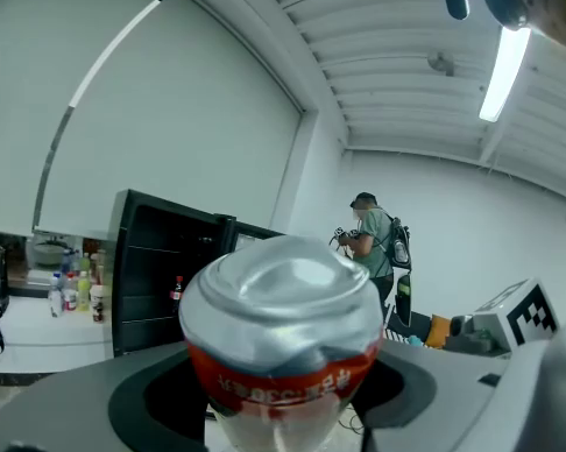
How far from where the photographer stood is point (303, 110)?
1.871 m

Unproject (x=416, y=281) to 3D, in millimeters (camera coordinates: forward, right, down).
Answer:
(1807, 1645, 624)

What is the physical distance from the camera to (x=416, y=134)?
6.393 ft

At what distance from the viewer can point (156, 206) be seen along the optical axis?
1.461ft

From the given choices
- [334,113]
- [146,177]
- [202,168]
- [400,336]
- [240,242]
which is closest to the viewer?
[240,242]

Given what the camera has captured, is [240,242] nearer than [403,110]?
Yes

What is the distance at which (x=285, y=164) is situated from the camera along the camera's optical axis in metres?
1.821

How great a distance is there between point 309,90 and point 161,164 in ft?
5.119

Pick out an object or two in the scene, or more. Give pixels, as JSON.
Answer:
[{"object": "drink can", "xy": [283, 329]}]

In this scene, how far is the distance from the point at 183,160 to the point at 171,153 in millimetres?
84

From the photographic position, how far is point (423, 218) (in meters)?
1.924

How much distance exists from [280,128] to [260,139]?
12.56 inches

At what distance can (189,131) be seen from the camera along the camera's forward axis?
96.6cm

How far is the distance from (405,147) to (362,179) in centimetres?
75.1

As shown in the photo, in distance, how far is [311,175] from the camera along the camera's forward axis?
1.893m

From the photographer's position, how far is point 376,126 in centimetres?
212.7

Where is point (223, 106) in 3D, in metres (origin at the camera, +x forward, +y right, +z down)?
(1.120, -0.410, -0.864)

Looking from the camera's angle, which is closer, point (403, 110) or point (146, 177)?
point (146, 177)
